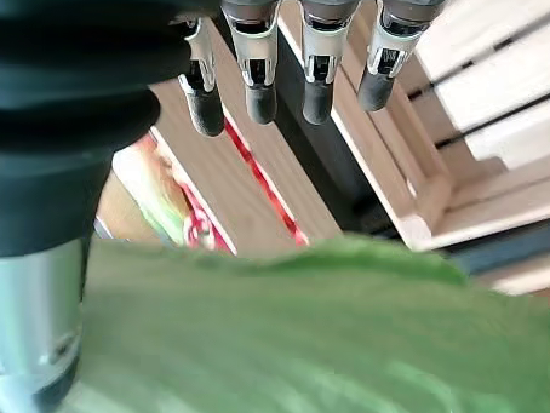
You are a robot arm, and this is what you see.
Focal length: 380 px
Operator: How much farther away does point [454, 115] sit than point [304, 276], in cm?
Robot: About 37.2 cm
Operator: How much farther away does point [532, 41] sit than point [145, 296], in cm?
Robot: About 32.1 cm
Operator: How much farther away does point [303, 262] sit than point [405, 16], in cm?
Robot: About 2.4 cm
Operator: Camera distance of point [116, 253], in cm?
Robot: About 12.3 cm
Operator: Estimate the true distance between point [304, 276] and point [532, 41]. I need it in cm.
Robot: About 45.4 cm
